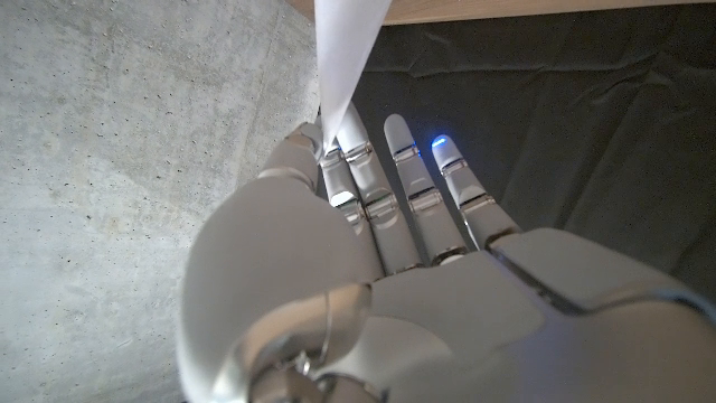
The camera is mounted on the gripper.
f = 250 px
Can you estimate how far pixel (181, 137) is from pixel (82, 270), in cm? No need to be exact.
approximately 43cm
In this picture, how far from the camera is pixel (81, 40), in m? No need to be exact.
approximately 0.56m
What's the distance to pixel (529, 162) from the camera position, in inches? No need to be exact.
approximately 15in
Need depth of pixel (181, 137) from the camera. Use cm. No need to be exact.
approximately 71cm
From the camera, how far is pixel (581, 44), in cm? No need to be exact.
approximately 35cm
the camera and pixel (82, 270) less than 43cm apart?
no
